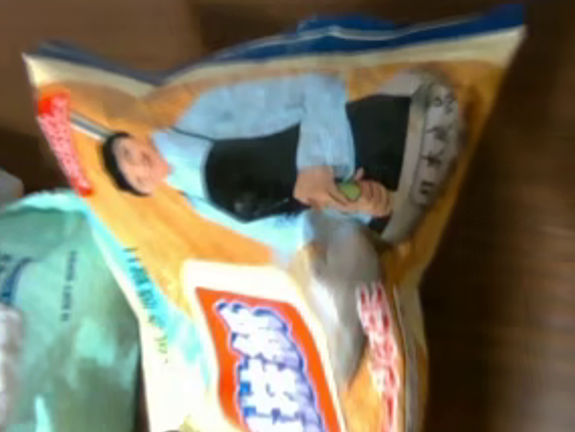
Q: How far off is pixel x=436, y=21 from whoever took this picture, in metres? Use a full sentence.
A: Pixel x=436, y=21 appears at a camera distance of 0.190 metres.
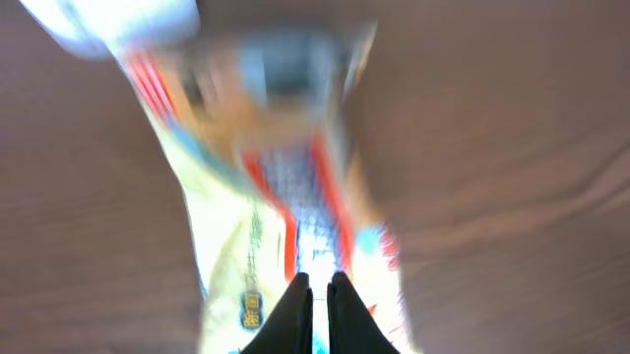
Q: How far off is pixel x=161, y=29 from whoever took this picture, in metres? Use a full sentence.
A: Pixel x=161, y=29 appears at a camera distance of 0.211 metres.
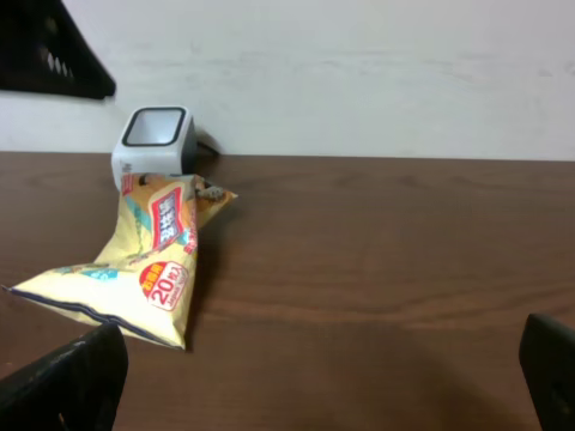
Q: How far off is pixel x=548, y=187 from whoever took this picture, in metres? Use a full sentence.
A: Pixel x=548, y=187 appears at a camera distance of 0.491 metres.
